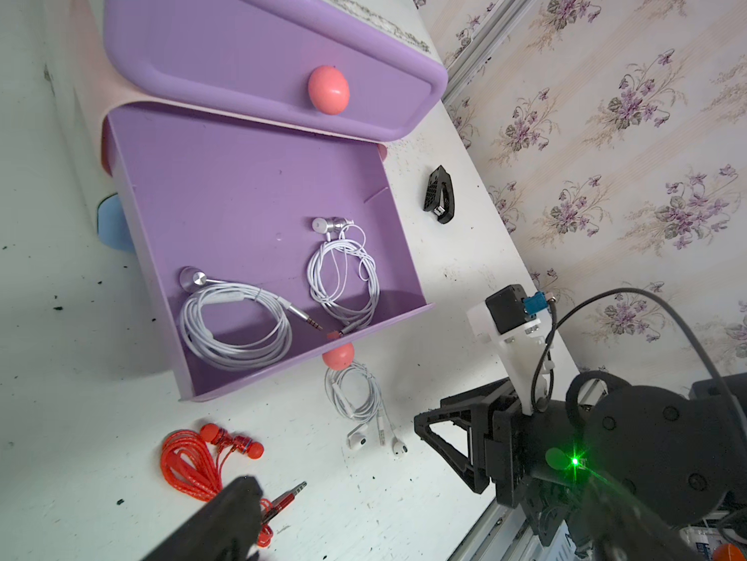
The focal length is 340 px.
> In the wrist camera image, what side-to-side and up-down translation aligns the tool tip with the pink knob at 327,80?
1. 0.05 m to the left and 0.10 m up
2. 0.05 m to the right and 0.10 m down
3. 0.05 m to the left and 0.10 m down
4. 0.05 m to the right and 0.10 m up
1
> How far away does the pink knob at 327,80 sit from the point where this was shot?
1. 0.31 m
2. 0.19 m
3. 0.12 m
2
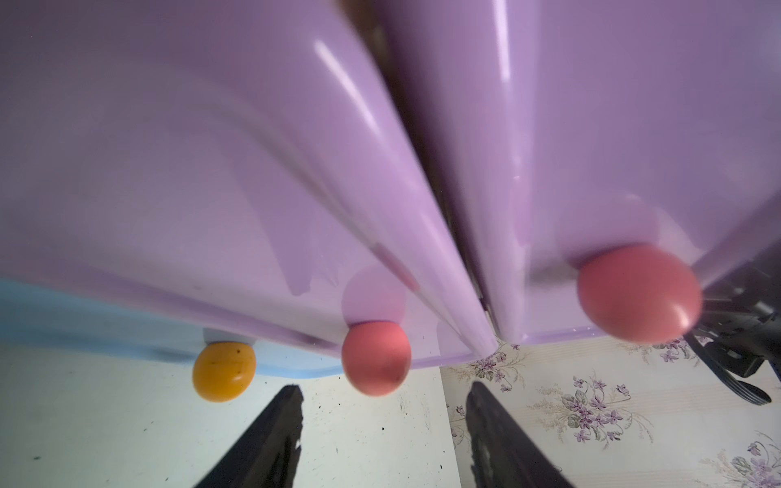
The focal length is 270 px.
> In the wrist camera image, what side-to-side and up-down translation aligns the tool tip with the red knob at 638,288?
1. 0.06 m to the left and 0.05 m down
2. 0.06 m to the right and 0.05 m down
3. 0.06 m to the left and 0.05 m up
4. 0.06 m to the right and 0.05 m up
4
> How far away does the red knob at 638,288 sit from the point where this was shot?
1. 0.10 m
2. 0.04 m
3. 0.06 m
3
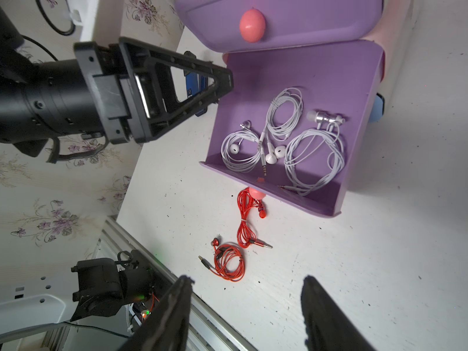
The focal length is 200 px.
> In the wrist camera image, what side-to-side and up-down translation aligns the tool tip with the pink knob at 253,22?
1. 0.01 m to the right and 0.12 m down
2. 0.01 m to the right and 0.12 m up
2
> How far away does the pink knob at 253,22 sit from the point where this was shot?
1. 0.50 m
2. 0.17 m
3. 0.29 m
2
